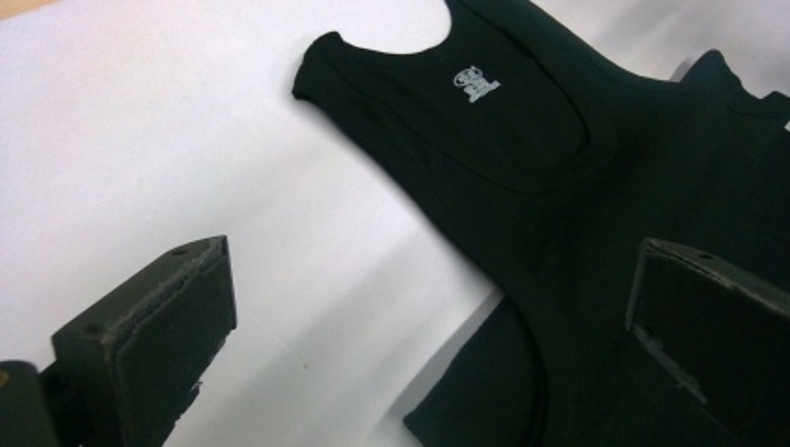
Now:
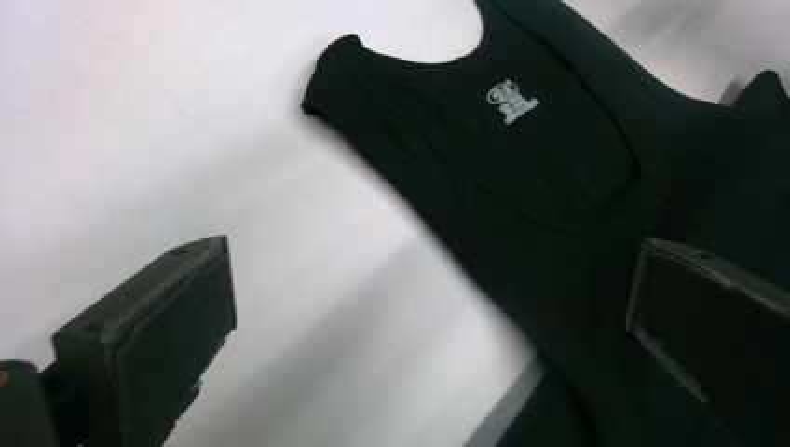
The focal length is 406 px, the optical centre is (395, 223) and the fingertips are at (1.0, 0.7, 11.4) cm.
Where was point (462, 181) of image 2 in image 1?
[430, 150]
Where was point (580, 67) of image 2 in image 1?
[538, 53]
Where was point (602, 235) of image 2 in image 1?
[553, 192]
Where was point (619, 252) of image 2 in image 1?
[567, 205]
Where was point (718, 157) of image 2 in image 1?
[661, 125]
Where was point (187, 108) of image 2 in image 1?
[196, 97]
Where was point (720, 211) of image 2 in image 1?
[659, 169]
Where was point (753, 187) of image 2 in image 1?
[690, 149]
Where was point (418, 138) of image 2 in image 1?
[392, 116]
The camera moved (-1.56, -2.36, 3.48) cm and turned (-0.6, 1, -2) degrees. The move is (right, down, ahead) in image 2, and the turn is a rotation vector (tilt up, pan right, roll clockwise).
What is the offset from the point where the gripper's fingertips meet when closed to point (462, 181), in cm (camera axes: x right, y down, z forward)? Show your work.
In image 1: (430, 150)
Lens distortion: small
Without the rotation = (430, 150) rotated by (0.6, -1, 2) degrees = (426, 147)
Shift in x = 426 − 462 = -36 px
Pixels from centre = 426 − 395 = 31 px
Depth = (focal length × move right − pixels from centre × move ahead) / shift = (406 × (-1.56) − 31 × 3.48) / (-36) = (-633.36 − 107.88) / (-36) = -741.24 / (-36) = 20.6 cm
Right of the camera = (x − centre x) × depth / focal length = (462 − 395) × 20.6 / 406 = 3.4 cm
Down from the camera = (y − centre y) × depth / focal length = (181 − 223) × 20.6 / 406 = -2.1 cm
From the fingertips = (right, down, depth) − fingertips = (3.4, -2.1, 20.6) − (1.0, 0.7, 11.4) = (2.4, -2.8, 9.2) cm
Is that point where the fingertips would close? no
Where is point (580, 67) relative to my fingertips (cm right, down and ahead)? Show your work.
In image 1: (538, 53)
Lens distortion: small
Without the rotation = (538, 53) rotated by (0.6, -1, 2) degrees = (537, 54)
Shift in x = 537 − 580 = -43 px
Pixels from centre = 537 − 395 = 142 px
Depth = (focal length × move right − pixels from centre × move ahead) / shift = (406 × (-1.56) − 142 × 3.48) / (-43) = (-633.36 − 494.16) / (-43) = -1127.52 / (-43) = 26.2 cm
Right of the camera = (x − centre x) × depth / focal length = (580 − 395) × 26.2 / 406 = 11.9 cm
Down from the camera = (y − centre y) × depth / focal length = (67 − 223) × 26.2 / 406 = -10.1 cm
From the fingertips = (right, down, depth) − fingertips = (11.9, -10.1, 26.2) − (1.0, 0.7, 11.4) = (10.9, -10.8, 14.8) cm
Is that point where the fingertips would close? no
